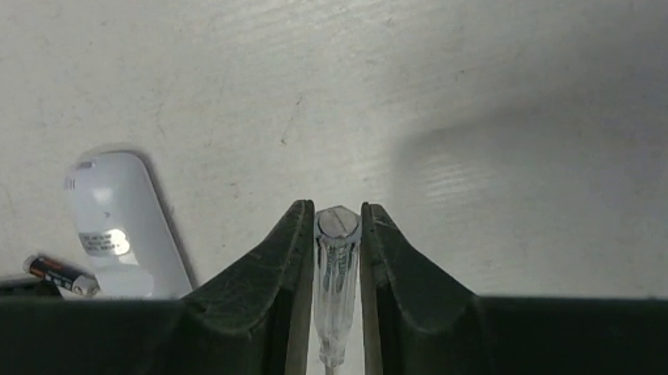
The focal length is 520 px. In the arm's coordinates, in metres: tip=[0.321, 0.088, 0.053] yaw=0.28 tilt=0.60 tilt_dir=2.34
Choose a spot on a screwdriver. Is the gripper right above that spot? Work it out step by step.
Screwdriver: pixel (336, 224)
Going straight down, the gripper lands at: (336, 211)
Offset right in the picture ~ 0.004 m
Offset up in the picture ~ 0.002 m
Picture right, in the arm's axes = (cos(yaw), sin(yaw)) = (cos(0.28), sin(0.28)) = (0.961, 0.276)
Picture up, in the arm's axes = (-sin(yaw), cos(yaw)) = (-0.276, 0.961)
Move = offset right * picture right + offset up * picture up = 0.004 * (0.961, 0.276) + 0.002 * (-0.276, 0.961) = (0.003, 0.003) m
New position = tip + move = (0.321, 0.088) + (0.003, 0.003) = (0.324, 0.091) m
Length of the move = sqrt(0.003**2 + 0.003**2) = 0.004 m
Lined up (within 0.02 m)? 0.004 < 0.02, so yes
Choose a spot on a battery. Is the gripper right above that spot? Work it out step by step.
Battery: pixel (45, 267)
Going straight down, the gripper lands at: (336, 211)
Offset right in the picture ~ -0.181 m
Offset up in the picture ~ -0.086 m
Picture right, in the arm's axes = (cos(yaw), sin(yaw)) = (cos(0.28), sin(0.28)) = (0.961, 0.276)
Picture up, in the arm's axes = (-sin(yaw), cos(yaw)) = (-0.276, 0.961)
Move = offset right * picture right + offset up * picture up = -0.181 * (0.961, 0.276) + (-0.086) * (-0.276, 0.961) = (-0.150, -0.133) m
New position = tip + move = (0.321, 0.088) + (-0.150, -0.133) = (0.171, -0.045) m
Length of the move = sqrt((-0.150)**2 + (-0.133)**2) = 0.200 m
Lined up (within 0.02 m)? 0.200 >= 0.02, so no
